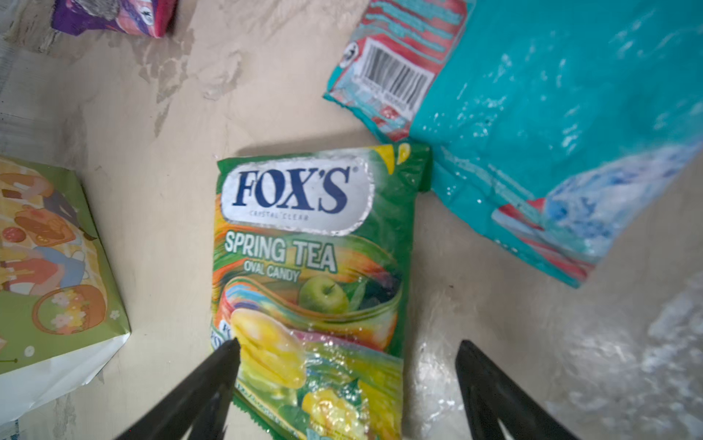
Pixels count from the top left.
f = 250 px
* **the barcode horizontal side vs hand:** Right
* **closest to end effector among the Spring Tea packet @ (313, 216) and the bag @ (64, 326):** The Spring Tea packet
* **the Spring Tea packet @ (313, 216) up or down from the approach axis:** Up
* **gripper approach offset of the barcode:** 2.1 inches
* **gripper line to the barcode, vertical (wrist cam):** Up by 3.5 inches
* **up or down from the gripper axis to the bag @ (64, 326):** Down
